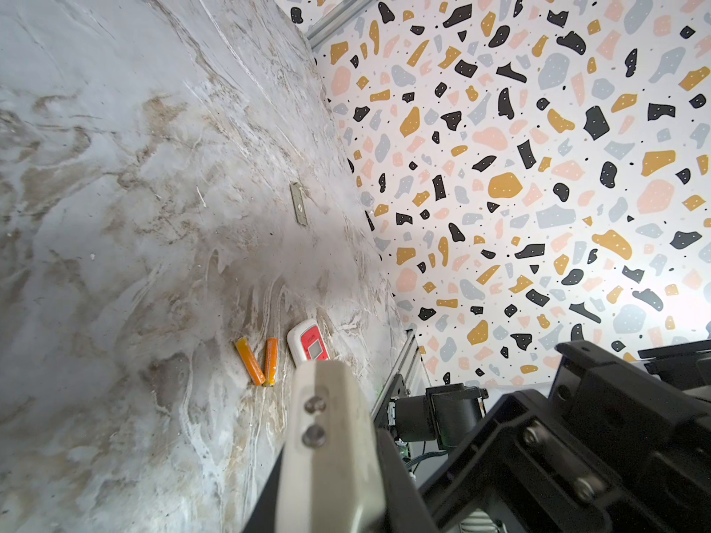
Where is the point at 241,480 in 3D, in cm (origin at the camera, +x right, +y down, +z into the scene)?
(-8.8, 15.4, 21.8)

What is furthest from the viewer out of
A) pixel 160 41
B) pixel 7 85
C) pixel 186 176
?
pixel 160 41

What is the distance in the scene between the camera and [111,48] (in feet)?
0.761

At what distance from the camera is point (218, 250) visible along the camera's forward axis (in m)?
0.267

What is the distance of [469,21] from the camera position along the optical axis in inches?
26.53

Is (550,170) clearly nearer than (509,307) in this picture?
Yes

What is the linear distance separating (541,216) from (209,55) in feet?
2.227

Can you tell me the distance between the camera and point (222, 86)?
0.351 m

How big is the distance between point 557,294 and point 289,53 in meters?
0.733

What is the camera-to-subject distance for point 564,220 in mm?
679

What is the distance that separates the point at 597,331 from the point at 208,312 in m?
0.791

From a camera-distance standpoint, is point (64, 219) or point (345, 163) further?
point (345, 163)

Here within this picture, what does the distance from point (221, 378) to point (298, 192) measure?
11.14 inches

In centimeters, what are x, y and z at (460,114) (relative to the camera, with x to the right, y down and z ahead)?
(23.1, -31.6, 70.5)

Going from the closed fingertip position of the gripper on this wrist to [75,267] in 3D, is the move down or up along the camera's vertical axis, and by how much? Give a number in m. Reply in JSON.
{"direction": "up", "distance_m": 0.055}

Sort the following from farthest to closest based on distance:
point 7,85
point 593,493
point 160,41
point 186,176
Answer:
point 160,41, point 186,176, point 7,85, point 593,493

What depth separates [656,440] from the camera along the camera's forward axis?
3.91 inches

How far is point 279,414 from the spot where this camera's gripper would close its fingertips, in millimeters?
209

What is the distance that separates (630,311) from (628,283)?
5.5cm

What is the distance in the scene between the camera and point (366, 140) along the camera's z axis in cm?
76.9

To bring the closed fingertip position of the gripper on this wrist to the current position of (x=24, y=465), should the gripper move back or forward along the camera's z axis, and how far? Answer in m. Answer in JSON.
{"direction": "forward", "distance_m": 0.031}

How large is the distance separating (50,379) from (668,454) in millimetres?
255

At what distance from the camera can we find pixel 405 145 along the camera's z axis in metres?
0.745

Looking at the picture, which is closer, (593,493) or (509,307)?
(593,493)

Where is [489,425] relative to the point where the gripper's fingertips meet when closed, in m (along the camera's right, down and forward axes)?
(0.064, 0.008, 0.037)

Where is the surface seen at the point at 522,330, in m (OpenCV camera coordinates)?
(0.388, 0.143, 0.728)

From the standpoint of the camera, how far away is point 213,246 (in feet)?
0.864
